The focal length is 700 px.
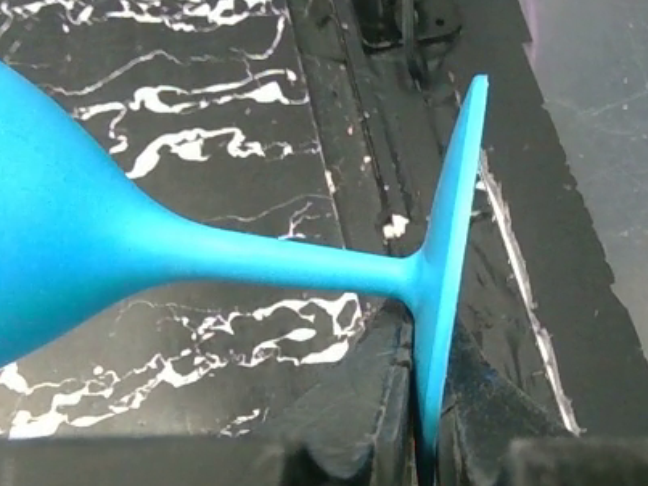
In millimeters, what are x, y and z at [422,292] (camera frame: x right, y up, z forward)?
(17, -8, 119)

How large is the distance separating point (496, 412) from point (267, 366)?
12.37 inches

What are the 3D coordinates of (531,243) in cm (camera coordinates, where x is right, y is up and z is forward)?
(12.4, -0.1, 40.1)

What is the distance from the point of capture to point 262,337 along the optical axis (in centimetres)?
39.8

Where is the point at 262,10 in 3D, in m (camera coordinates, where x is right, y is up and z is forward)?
(-0.040, 0.161, 0.491)

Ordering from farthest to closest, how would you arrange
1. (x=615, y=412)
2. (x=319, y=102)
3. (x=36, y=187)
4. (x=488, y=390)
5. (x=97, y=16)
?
(x=97, y=16)
(x=319, y=102)
(x=615, y=412)
(x=36, y=187)
(x=488, y=390)

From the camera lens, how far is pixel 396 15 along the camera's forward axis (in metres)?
0.47

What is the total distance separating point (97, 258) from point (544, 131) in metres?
0.36

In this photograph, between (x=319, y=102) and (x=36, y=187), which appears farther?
(x=319, y=102)

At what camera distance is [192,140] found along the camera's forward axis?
453mm

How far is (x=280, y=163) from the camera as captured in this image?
1.449ft

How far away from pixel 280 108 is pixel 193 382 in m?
0.18

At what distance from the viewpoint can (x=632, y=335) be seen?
0.37 metres

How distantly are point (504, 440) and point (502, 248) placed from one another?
0.34 metres

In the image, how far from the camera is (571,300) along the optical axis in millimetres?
385

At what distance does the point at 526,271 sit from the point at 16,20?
382 mm

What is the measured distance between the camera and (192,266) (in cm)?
13.0

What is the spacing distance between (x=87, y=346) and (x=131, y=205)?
0.30 m

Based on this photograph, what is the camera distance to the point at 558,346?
1.231 ft

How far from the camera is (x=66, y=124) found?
12.8cm

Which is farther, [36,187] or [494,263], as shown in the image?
[494,263]

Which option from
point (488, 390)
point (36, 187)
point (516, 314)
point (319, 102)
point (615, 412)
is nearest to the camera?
point (488, 390)

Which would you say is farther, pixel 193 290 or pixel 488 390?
pixel 193 290
